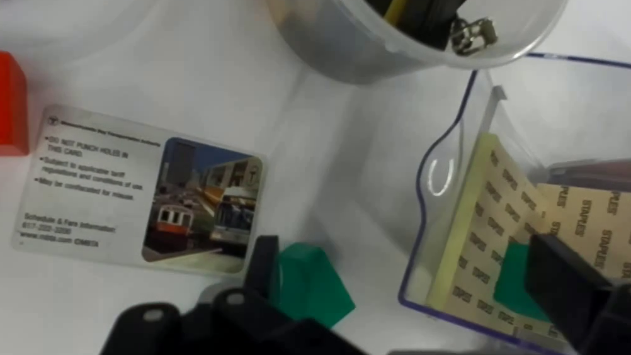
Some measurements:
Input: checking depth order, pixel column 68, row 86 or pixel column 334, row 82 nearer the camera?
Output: pixel column 68, row 86
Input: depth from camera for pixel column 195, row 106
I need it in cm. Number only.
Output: 19.2
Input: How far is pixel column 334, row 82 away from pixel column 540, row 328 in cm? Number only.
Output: 15.4
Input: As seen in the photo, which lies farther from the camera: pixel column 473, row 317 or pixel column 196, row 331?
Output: pixel column 473, row 317
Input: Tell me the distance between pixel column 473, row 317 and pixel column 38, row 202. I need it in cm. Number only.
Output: 17.8
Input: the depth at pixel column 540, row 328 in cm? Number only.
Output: 22.0
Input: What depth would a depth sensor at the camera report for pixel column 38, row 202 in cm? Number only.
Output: 16.7
